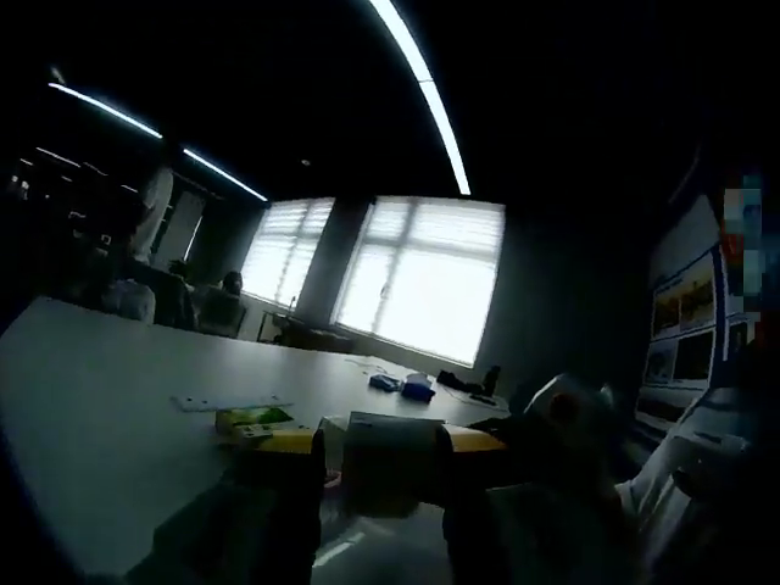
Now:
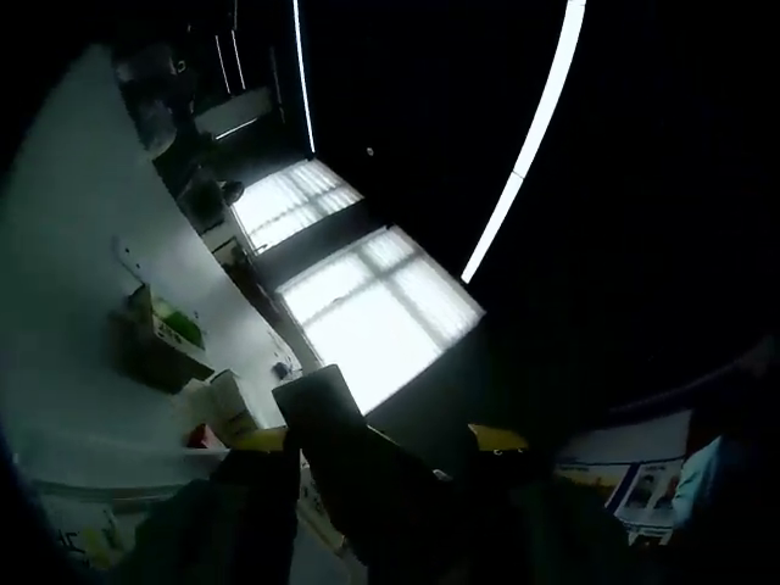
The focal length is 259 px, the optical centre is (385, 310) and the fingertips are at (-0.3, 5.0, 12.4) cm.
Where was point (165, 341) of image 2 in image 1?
[258, 436]
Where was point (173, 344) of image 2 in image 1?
[268, 432]
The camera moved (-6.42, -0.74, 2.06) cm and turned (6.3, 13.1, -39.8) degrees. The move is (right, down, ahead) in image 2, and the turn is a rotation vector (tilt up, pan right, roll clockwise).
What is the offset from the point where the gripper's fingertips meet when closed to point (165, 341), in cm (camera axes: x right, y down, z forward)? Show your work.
Same point in image 1: (258, 436)
Lens distortion: too large to triangulate
Depth ~ 18.8 cm
Right of the camera ~ -22.1 cm
Down from the camera ~ 3.1 cm
From the fingertips = (right, down, depth) - fingertips = (-22.1, 3.1, 18.8) - (-0.3, 5.0, 12.4) = (-21.8, -1.9, 6.4) cm
Between the fingers? no
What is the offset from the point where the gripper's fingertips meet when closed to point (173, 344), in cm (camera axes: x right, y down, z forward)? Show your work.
Same point in image 1: (268, 432)
Lens distortion: too large to triangulate
Depth ~ 20.3 cm
Right of the camera ~ -22.3 cm
Down from the camera ~ 3.5 cm
From the fingertips = (right, down, depth) - fingertips = (-22.3, 3.5, 20.3) - (-0.3, 5.0, 12.4) = (-22.0, -1.5, 7.9) cm
Between the fingers? no
